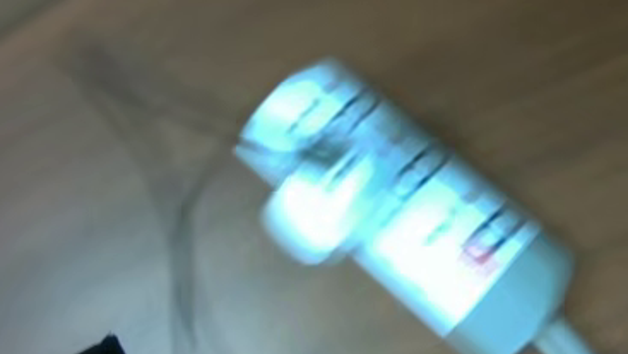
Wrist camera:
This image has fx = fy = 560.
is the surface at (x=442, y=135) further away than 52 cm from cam no
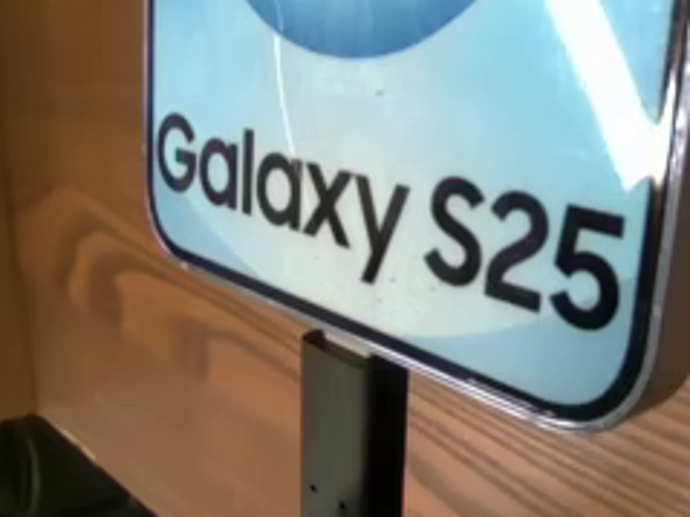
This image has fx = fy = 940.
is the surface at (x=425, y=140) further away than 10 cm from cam no
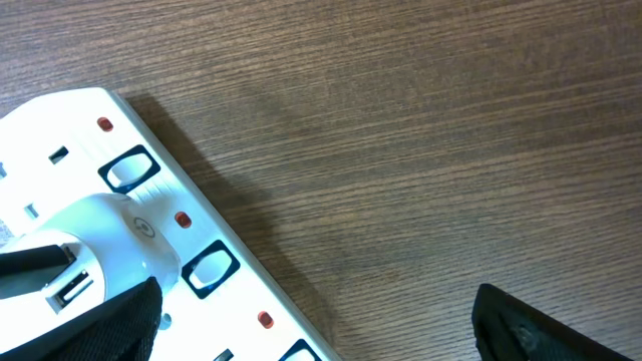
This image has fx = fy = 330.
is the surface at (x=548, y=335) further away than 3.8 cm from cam yes
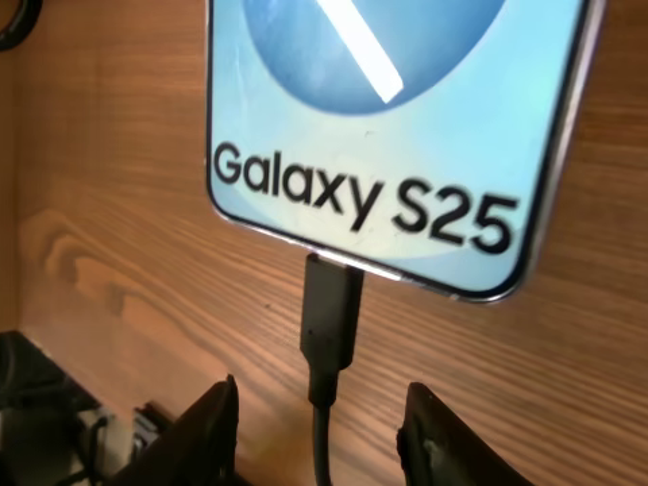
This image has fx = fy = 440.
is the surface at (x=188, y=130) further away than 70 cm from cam no
